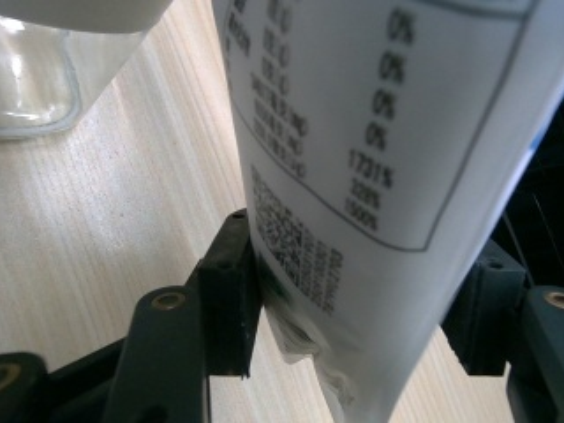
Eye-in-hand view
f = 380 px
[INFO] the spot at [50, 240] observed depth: 141 mm
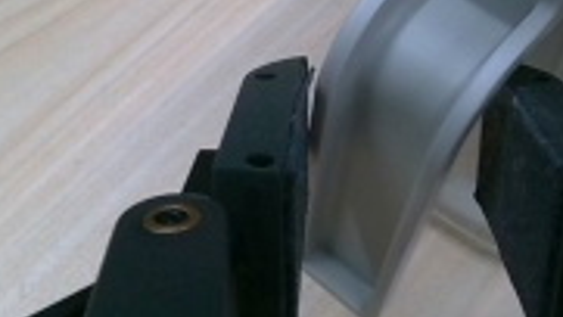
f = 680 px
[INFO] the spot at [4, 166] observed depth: 184 mm
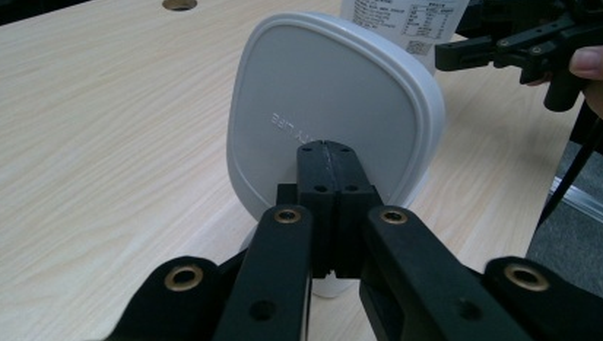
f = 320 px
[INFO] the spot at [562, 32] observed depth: 221 mm
